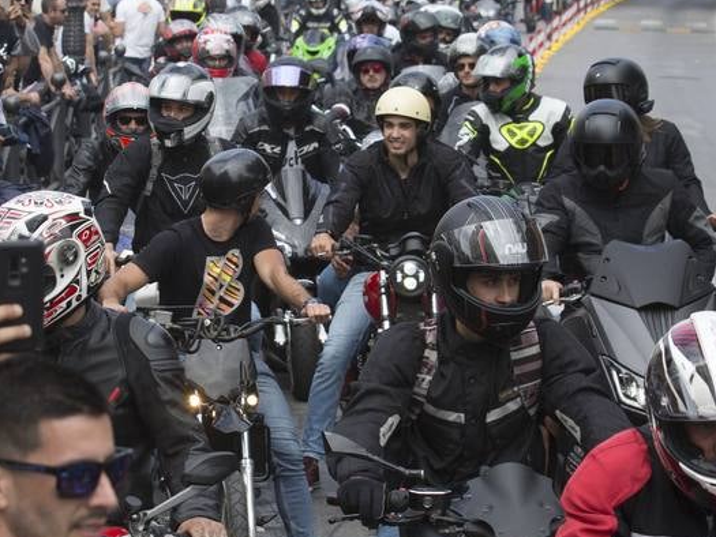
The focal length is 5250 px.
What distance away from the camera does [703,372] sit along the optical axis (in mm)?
12125

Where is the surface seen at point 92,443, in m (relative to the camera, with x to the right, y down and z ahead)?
(-0.42, 0.27, 8.22)

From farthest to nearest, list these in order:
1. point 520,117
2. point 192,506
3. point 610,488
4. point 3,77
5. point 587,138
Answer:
point 3,77
point 520,117
point 587,138
point 192,506
point 610,488

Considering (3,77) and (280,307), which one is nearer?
(280,307)

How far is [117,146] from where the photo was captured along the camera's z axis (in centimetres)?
3021

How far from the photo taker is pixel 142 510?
13866 millimetres

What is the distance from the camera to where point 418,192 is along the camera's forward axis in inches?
981

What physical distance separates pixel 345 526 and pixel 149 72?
23.7 metres

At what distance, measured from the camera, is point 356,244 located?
24193 millimetres

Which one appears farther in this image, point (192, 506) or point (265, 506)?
point (265, 506)

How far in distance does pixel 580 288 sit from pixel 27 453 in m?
12.6

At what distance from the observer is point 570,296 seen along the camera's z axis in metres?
20.4

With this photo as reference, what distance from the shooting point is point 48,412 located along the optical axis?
821cm

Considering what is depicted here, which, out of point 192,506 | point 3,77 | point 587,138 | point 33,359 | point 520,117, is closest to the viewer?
point 33,359

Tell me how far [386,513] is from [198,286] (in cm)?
798

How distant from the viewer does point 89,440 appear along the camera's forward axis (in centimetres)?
821

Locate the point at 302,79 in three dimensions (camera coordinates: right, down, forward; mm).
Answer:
(-327, -1105, 30758)

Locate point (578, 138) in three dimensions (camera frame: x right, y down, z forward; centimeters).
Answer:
(94, -56, 2248)

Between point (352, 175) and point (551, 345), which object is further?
point (352, 175)

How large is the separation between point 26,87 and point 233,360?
20.3 meters

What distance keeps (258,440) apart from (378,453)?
267 inches

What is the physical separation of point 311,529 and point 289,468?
0.29m

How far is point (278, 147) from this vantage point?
1204 inches
